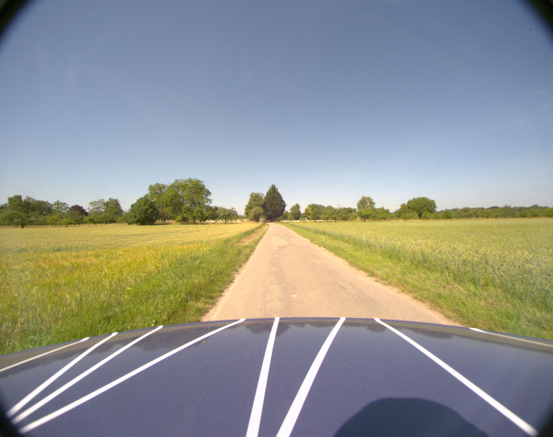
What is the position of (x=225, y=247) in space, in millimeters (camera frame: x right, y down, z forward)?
(-2773, 1415, 10368)

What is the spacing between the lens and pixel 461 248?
6.82 m

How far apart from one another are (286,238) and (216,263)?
36.9 ft

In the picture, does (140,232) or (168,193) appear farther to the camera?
(168,193)

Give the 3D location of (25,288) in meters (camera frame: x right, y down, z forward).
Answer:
(-6.74, 1.80, 5.18)

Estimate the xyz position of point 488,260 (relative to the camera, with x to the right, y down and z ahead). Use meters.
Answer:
(5.93, 1.11, 5.45)

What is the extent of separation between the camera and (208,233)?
20.7 meters

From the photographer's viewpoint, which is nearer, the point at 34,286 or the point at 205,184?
the point at 34,286

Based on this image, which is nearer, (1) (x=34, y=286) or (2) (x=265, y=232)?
(1) (x=34, y=286)

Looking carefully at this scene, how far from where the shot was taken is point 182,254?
7.42m

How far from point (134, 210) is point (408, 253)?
6148 centimetres

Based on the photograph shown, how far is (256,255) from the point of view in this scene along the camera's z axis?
29.8ft

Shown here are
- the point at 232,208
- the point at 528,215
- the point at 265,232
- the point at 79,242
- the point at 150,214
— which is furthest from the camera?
the point at 528,215

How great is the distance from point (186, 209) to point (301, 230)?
42884 millimetres

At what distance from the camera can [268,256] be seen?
8.89m

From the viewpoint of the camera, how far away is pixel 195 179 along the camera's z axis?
202ft

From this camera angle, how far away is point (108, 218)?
222ft

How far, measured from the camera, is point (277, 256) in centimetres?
872

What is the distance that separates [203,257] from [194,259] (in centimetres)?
101

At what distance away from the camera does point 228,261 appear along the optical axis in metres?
6.68

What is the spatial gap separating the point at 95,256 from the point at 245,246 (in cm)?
698

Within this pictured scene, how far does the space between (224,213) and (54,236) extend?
127ft

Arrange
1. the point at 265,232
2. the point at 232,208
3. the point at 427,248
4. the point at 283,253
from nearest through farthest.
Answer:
the point at 427,248, the point at 283,253, the point at 265,232, the point at 232,208
